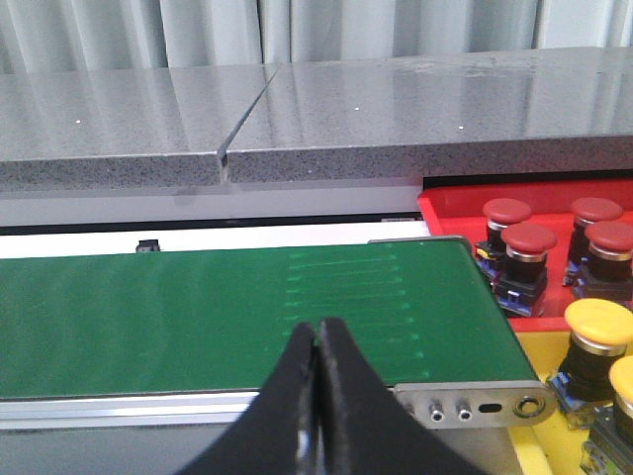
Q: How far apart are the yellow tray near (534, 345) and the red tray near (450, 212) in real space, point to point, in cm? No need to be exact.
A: Somewhere around 24 centimeters.
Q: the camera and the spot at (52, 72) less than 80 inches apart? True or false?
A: True.
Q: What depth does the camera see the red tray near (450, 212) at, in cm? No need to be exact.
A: Roughly 56 centimeters from the viewpoint.
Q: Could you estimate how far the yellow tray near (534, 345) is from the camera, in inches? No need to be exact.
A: 13 inches from the camera.
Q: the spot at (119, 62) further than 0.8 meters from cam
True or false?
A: True.
